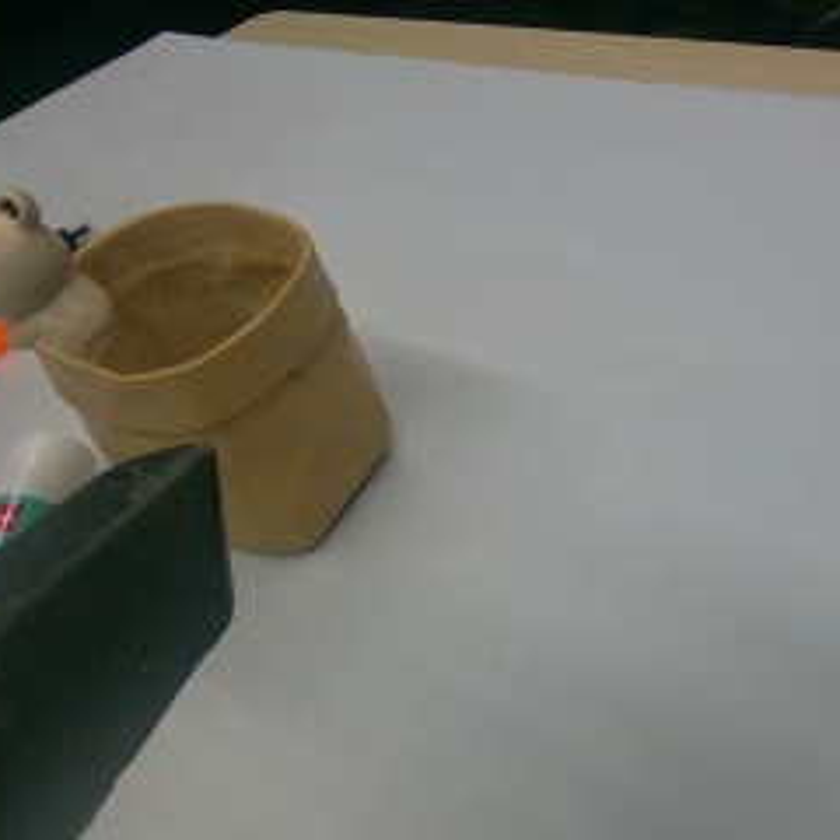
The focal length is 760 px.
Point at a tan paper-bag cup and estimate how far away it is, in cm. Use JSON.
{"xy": [229, 365], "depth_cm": 17.1}
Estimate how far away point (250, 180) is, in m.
0.385
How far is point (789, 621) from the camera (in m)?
0.184
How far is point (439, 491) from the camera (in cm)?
22.9
